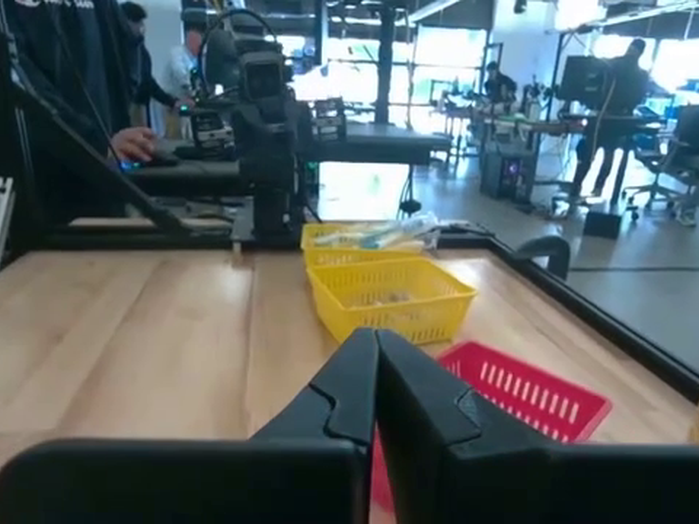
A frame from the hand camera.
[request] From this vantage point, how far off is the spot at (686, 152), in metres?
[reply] ~4.163 m
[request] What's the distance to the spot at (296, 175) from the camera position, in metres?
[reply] ~0.729 m
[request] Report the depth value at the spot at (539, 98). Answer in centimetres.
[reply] ~414.1 cm
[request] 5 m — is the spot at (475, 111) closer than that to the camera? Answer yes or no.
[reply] Yes
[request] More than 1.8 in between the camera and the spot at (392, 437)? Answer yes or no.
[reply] Yes
